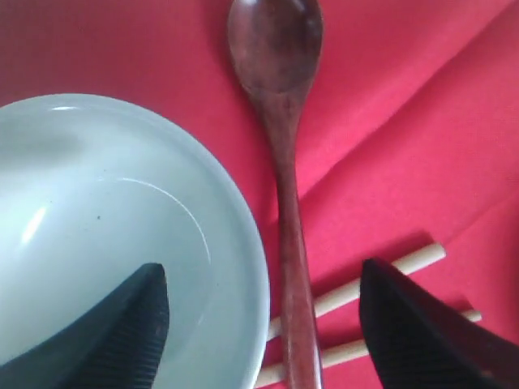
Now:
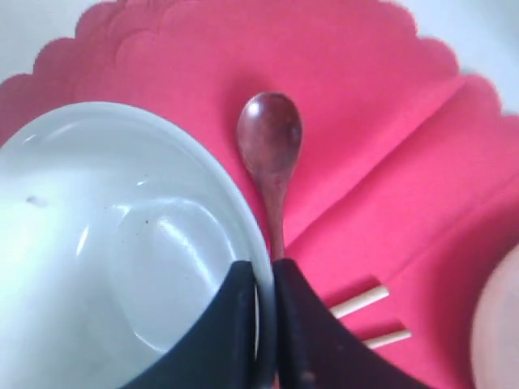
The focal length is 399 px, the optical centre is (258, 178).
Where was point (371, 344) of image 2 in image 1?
hidden
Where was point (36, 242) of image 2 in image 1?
out of view
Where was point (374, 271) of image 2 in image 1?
[428, 227]
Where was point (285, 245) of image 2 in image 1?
[300, 196]
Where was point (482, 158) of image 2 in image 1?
out of view
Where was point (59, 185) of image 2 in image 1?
out of view
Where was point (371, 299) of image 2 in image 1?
[424, 267]
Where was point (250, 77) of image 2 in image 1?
out of view
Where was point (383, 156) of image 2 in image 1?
[444, 59]
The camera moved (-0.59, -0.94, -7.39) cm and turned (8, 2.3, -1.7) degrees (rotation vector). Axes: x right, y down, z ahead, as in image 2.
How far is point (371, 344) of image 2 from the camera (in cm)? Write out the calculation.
Same point in image 1: hidden, so can't triangulate
Depth by eye ≈ 23.5 cm
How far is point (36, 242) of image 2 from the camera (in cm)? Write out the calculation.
Same point in image 1: out of view, so can't triangulate
Depth by eye ≈ 15.7 cm
